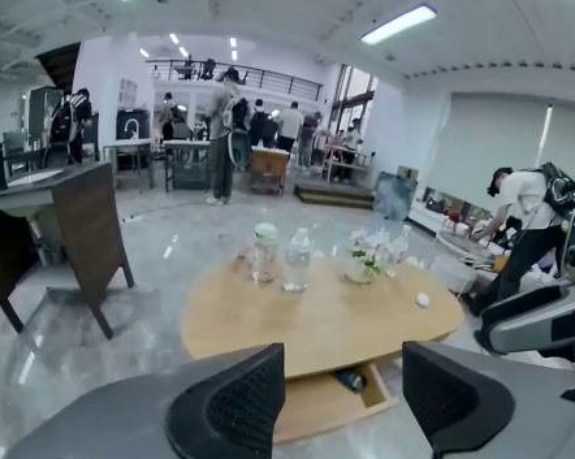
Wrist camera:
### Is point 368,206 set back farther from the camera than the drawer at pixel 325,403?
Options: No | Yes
Yes

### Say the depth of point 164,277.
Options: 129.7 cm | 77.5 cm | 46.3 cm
129.7 cm

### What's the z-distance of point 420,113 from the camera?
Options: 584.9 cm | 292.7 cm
292.7 cm

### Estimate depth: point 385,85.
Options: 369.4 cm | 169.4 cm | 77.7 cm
369.4 cm

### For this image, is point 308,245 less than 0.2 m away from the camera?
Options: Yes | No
No

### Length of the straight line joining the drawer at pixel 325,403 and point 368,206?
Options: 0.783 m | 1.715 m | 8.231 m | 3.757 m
3.757 m

